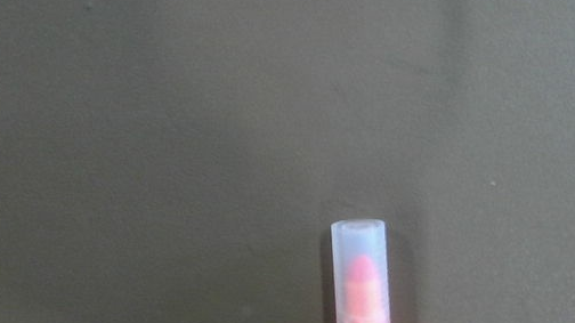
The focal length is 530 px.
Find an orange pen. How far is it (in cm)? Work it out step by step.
Position in the image: (358, 239)
Edges: (336, 299), (387, 296)
Apparent size = √((387 − 336)² + (299 − 296)²) = 51 px
Real size ≈ 1.5 cm
Depth = focal length × real size / apparent size = 530 × 1.5 / 51 = 15.6 cm
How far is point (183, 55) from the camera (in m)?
0.163
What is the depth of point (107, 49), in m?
0.163
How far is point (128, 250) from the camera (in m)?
0.162
